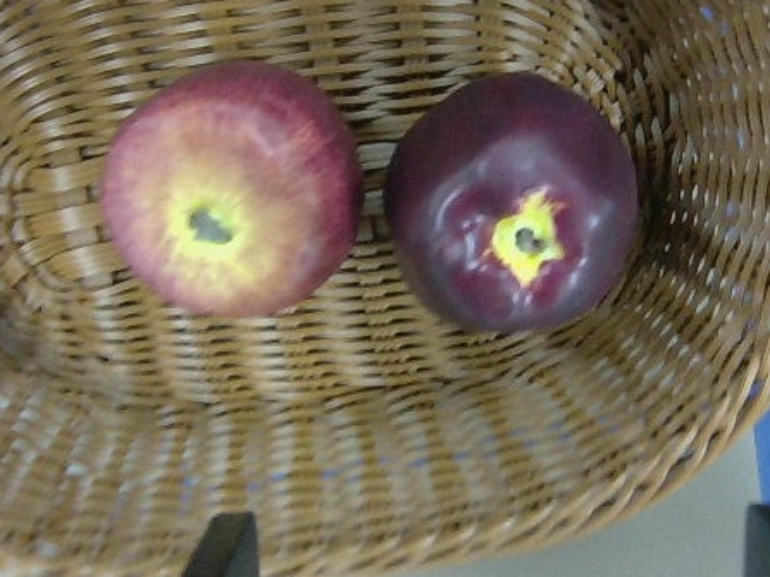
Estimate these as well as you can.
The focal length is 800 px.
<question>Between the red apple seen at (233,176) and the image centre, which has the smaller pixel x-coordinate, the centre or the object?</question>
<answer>The object</answer>
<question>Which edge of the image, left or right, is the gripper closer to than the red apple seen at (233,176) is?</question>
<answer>Right</answer>
